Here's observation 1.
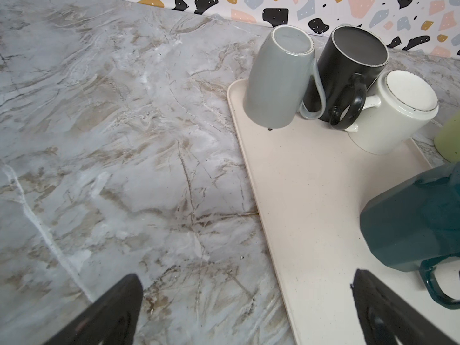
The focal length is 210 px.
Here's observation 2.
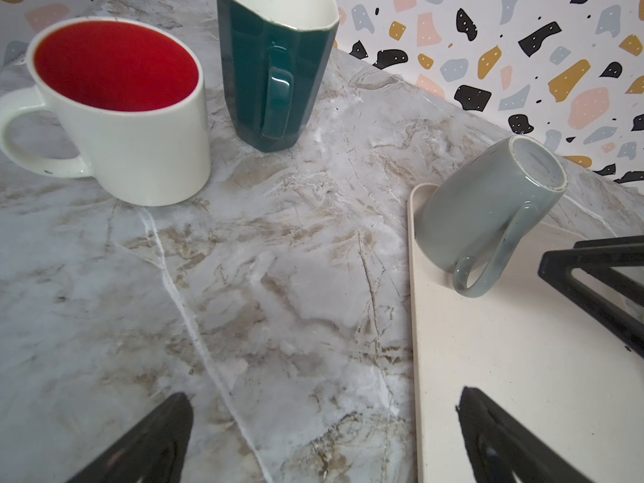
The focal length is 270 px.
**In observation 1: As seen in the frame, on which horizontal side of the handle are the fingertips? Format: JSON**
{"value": "left"}

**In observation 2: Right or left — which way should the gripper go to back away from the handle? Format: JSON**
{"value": "right"}

